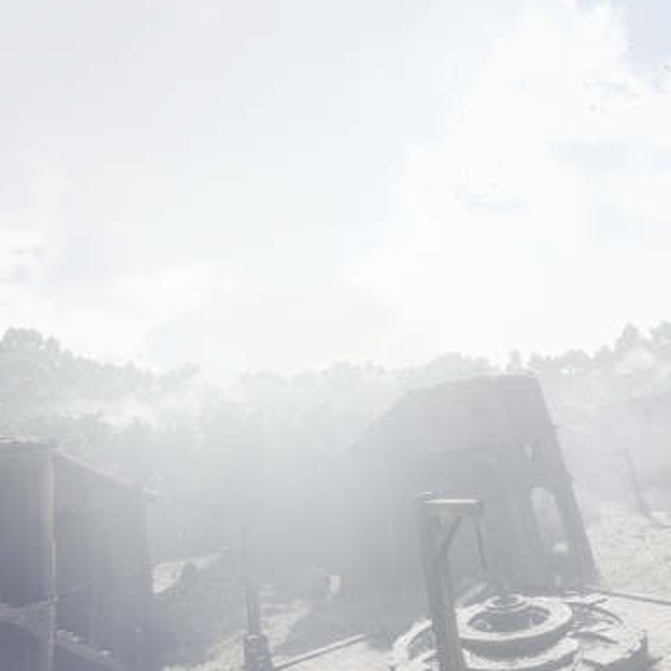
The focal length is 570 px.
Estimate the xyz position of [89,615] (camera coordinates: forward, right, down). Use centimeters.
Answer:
(2358, -895, 1013)

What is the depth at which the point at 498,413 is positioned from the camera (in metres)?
28.8

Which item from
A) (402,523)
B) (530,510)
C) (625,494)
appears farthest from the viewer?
(625,494)

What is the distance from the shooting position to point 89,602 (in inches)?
1011

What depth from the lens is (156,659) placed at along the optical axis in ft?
88.5

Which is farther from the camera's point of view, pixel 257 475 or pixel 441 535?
pixel 257 475

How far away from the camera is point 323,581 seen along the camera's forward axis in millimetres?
32744

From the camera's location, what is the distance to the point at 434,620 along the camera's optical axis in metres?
9.07

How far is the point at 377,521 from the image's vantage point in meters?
36.5

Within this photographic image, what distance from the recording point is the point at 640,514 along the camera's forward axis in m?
43.8

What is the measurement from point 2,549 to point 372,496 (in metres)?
18.3

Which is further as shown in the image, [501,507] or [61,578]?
[501,507]

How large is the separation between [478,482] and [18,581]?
2060cm

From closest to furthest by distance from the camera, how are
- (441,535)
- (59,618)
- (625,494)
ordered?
1. (441,535)
2. (59,618)
3. (625,494)

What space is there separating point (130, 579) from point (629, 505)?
47509 millimetres

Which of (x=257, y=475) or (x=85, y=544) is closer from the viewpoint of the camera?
(x=85, y=544)

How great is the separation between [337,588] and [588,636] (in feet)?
66.1

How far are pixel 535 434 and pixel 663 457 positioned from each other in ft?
138

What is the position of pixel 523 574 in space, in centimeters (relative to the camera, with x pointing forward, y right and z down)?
(2076, 666, 816)

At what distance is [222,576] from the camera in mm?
40242

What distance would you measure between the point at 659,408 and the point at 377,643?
6564 centimetres

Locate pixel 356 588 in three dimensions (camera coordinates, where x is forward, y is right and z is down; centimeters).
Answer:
(3210, 134, 1301)

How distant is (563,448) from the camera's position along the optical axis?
50268mm
